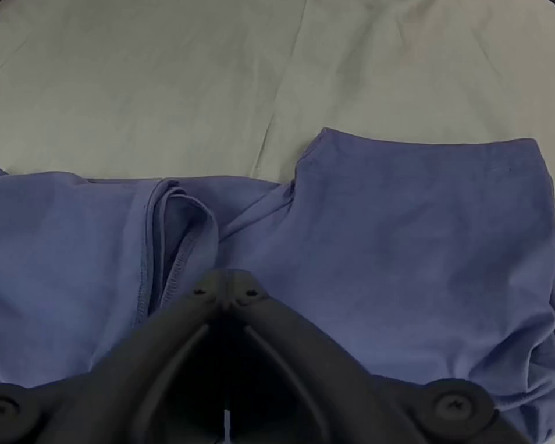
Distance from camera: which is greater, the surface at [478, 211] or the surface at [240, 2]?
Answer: The surface at [240, 2].
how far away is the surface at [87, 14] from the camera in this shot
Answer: 41.9 centimetres.
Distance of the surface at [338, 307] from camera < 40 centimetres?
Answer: Yes.
